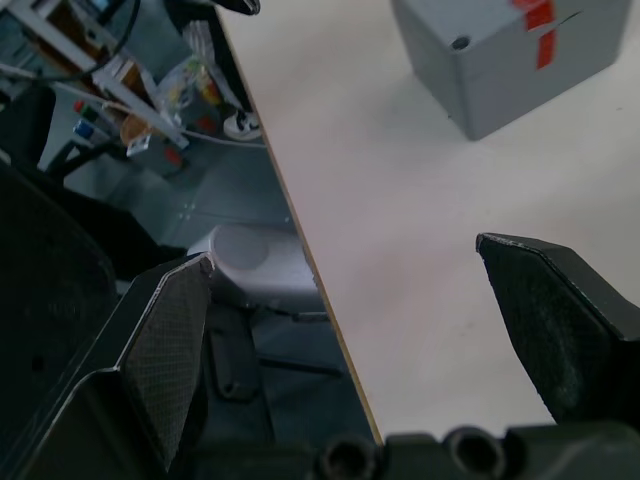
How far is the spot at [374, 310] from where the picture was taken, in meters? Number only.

0.188

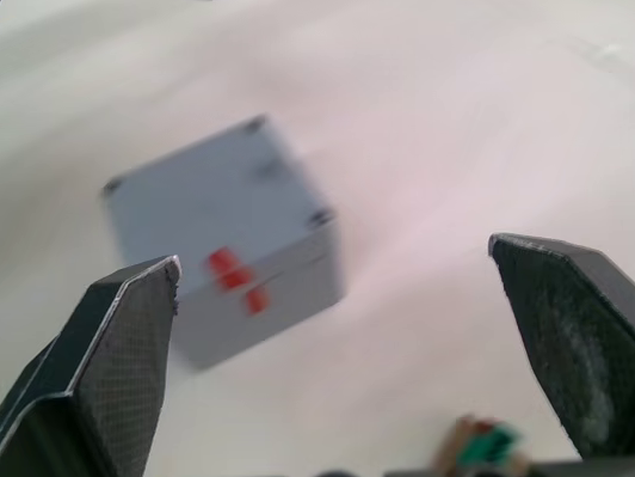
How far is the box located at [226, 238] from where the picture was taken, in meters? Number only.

0.169

